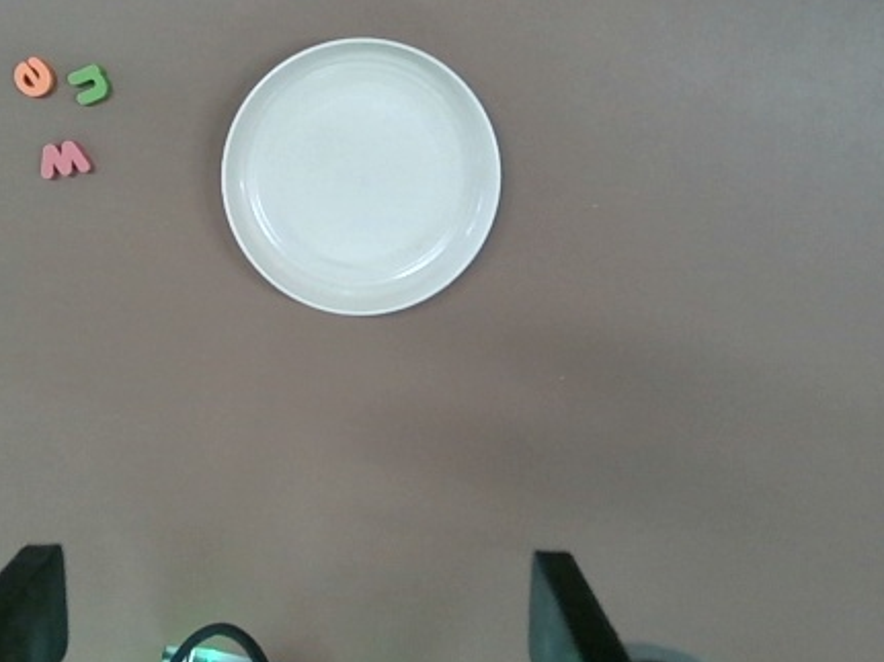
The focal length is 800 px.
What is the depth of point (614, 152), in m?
0.59
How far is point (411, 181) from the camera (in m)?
0.58
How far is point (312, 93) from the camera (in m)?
0.56
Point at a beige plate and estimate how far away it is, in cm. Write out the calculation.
Position in the image: (362, 177)
Edge pixels: (222, 178), (501, 178)
Span in pixels = 501 − 222 = 279 px
Physical span ≈ 19.9 cm
Depth = focal length × physical span / span in pixels = 800 × 19.9 / 279 = 57.1 cm
